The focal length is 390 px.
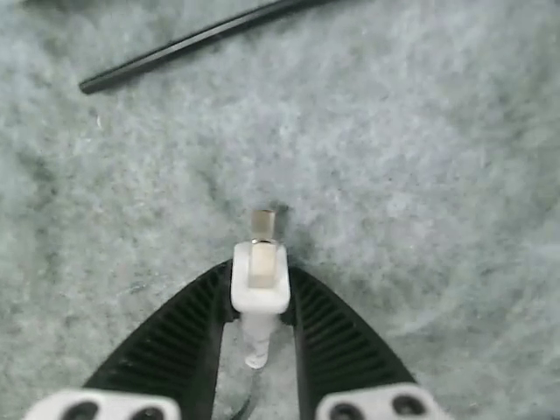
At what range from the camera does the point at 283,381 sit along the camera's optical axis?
14.4cm

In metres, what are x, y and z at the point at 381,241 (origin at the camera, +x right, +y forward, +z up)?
(0.027, 0.115, -0.009)

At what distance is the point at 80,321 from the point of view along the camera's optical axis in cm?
13.4

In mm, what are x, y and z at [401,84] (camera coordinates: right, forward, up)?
(27, 94, 30)

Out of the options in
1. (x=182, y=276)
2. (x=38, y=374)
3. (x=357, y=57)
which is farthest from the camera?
(x=38, y=374)

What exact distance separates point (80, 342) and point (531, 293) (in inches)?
5.90

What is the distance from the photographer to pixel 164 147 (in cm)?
10.5

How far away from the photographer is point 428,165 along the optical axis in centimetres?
10.3

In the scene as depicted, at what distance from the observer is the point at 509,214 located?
109mm

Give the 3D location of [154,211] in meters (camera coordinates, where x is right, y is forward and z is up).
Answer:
(-0.039, 0.114, 0.000)

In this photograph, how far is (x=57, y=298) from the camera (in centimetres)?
13.0

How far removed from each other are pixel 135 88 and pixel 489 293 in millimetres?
117

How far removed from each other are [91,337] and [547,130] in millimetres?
152

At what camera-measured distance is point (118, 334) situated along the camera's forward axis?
0.136 meters

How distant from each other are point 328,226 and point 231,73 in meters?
0.049

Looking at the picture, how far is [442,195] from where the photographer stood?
0.351ft

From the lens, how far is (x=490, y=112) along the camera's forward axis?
0.316 ft

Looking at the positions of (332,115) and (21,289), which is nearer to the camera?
(332,115)

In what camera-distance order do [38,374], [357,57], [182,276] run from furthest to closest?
[38,374] > [182,276] > [357,57]

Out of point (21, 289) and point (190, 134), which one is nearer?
point (190, 134)

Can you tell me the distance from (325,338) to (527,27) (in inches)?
3.31

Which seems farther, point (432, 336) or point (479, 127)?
point (432, 336)

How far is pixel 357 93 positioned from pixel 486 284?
0.071 m
